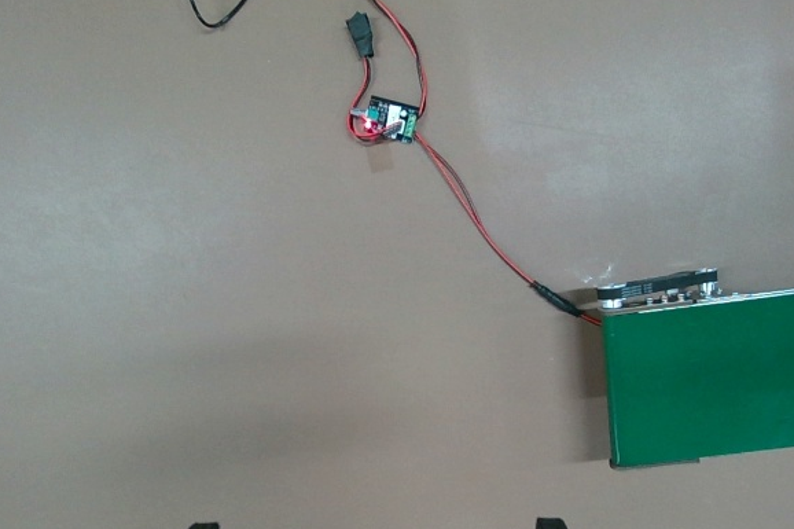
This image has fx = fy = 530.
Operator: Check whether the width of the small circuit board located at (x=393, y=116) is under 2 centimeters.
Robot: No
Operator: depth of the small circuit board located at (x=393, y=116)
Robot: Roughly 51.7 centimeters
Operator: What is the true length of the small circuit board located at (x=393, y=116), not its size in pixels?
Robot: Roughly 4.8 centimeters
